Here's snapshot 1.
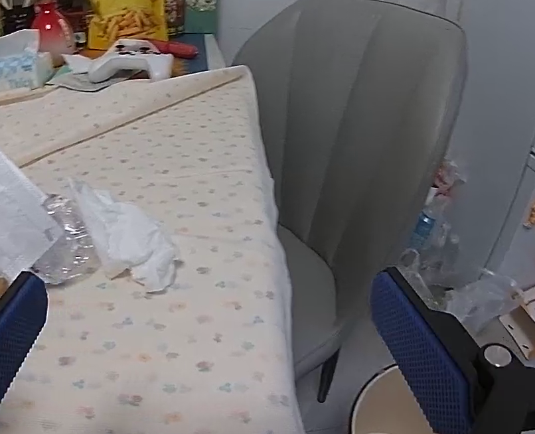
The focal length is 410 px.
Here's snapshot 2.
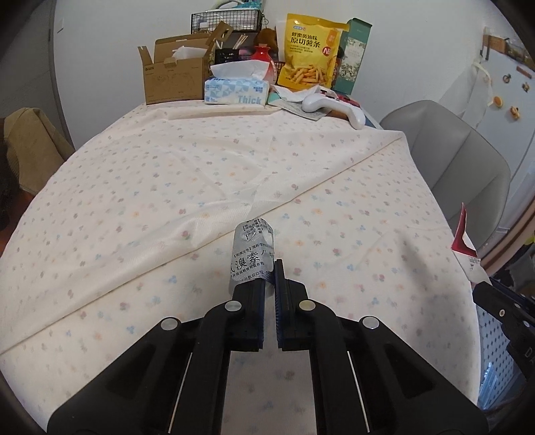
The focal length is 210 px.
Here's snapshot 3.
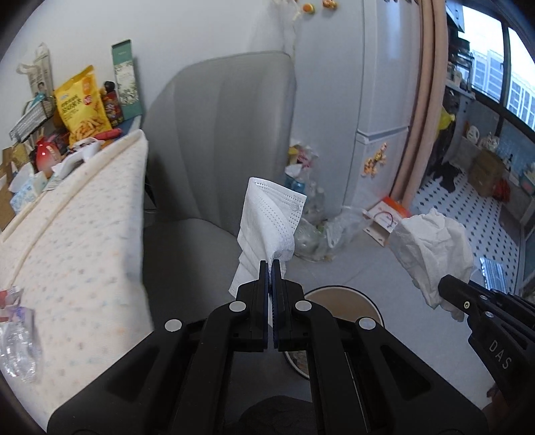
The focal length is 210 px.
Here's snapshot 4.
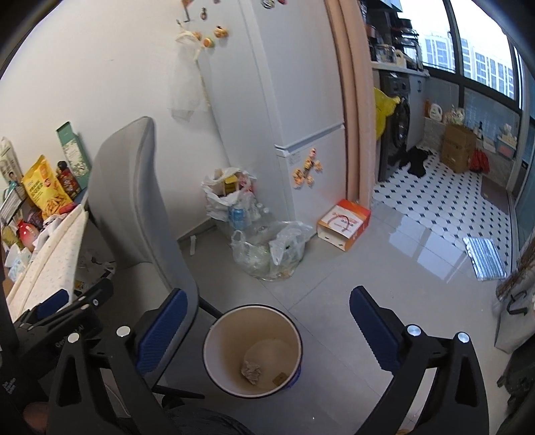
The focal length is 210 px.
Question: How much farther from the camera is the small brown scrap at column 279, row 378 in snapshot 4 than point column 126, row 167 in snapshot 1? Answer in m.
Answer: 0.099 m

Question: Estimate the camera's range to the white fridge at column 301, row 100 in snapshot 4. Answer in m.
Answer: 0.684 m

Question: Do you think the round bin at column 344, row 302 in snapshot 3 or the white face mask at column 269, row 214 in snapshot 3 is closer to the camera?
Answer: the white face mask

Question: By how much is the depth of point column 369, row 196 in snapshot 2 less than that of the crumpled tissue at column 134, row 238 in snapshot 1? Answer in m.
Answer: 0.042 m

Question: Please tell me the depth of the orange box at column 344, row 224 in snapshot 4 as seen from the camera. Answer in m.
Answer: 1.048 m

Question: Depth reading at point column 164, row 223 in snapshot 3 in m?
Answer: 0.616 m

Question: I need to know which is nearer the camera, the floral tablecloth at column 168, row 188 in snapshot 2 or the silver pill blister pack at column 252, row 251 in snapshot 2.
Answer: the silver pill blister pack

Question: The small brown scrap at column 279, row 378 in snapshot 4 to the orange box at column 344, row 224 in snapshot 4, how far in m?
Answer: 0.814 m

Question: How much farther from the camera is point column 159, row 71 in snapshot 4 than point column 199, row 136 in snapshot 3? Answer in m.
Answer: 0.231 m

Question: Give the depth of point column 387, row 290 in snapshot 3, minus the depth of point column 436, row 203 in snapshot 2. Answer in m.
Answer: 0.553 m

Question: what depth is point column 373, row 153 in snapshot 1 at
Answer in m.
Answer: 0.632 m

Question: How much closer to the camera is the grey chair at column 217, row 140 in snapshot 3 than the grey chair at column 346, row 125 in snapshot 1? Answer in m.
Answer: 0.235 m

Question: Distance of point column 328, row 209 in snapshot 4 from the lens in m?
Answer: 1.139 m

